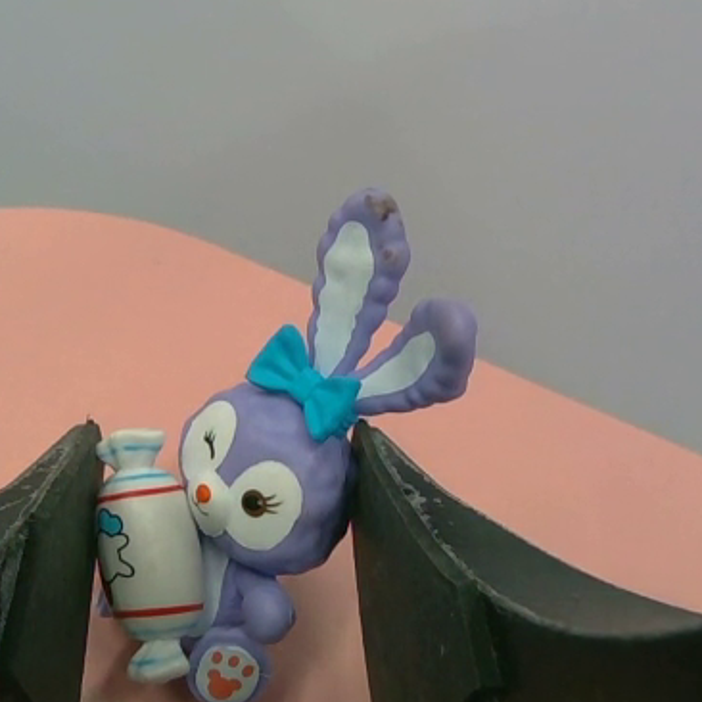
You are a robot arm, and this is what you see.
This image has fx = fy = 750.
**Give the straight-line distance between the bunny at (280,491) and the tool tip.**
2.8 cm

